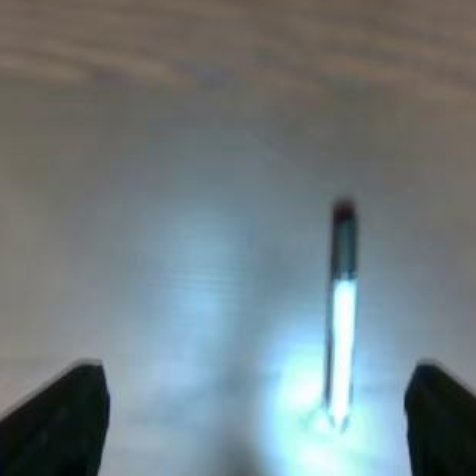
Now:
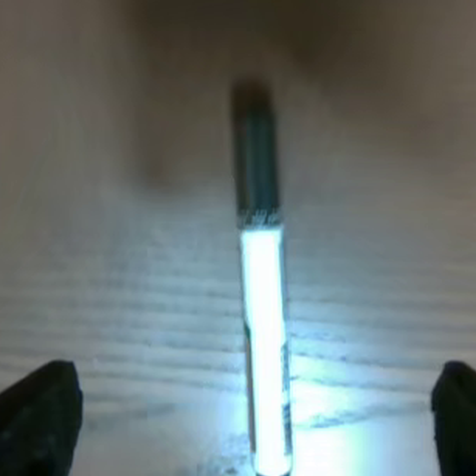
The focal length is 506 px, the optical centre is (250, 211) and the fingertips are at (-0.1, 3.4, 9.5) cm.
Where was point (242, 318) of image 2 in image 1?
[328, 327]
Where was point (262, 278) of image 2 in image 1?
[344, 308]
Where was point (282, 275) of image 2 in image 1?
[355, 306]
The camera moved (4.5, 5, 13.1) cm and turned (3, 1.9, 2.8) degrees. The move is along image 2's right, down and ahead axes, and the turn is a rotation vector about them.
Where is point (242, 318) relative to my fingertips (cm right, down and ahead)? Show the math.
In image 1: (328, 327)
Lens distortion: small
With the camera's turn undone = (328, 327) rotated by (-3, -1.9, -2.8) degrees = (318, 351)
Shift in x = 318 - 242 = 76 px
Pixels from centre = 318 - 250 = 68 px
Depth = (focal length * move right - pixels from centre * move ahead) / shift = (506 * 4.5 - 68 * 13.1) / 76 = (2277 - 890.8) / 76 = 1386.2 / 76 = 18.2 cm
Right of the camera = (x - centre x) * depth / focal length = (242 - 250) * 18.2 / 506 = -0.3 cm
Down from the camera = (y - centre y) * depth / focal length = (318 - 211) * 18.2 / 506 = 3.8 cm
Offset = (right, down, depth) - fingertips = (-0.3, 3.8, 18.2) - (-0.1, 3.4, 9.5) = (-0.2, 0.4, 8.7) cm
If I closed now, would that point be between the fingertips? no
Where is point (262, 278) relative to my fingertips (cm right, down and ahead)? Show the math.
In image 1: (344, 308)
Lens distortion: small
With the camera's turn undone = (344, 308) rotated by (-3, -1.9, -2.8) degrees = (333, 331)
Shift in x = 333 - 262 = 71 px
Pixels from centre = 333 - 250 = 83 px
Depth = (focal length * move right - pixels from centre * move ahead) / shift = (506 * 4.5 - 83 * 13.1) / 71 = (2277 - 1087.3) / 71 = 1189.7 / 71 = 16.8 cm
Right of the camera = (x - centre x) * depth / focal length = (262 - 250) * 16.8 / 506 = 0.4 cm
Down from the camera = (y - centre y) * depth / focal length = (278 - 211) * 16.8 / 506 = 2.2 cm
Offset = (right, down, depth) - fingertips = (0.4, 2.2, 16.8) - (-0.1, 3.4, 9.5) = (0.5, -1.2, 7.3) cm
If I closed now, would that point be between the fingertips? no
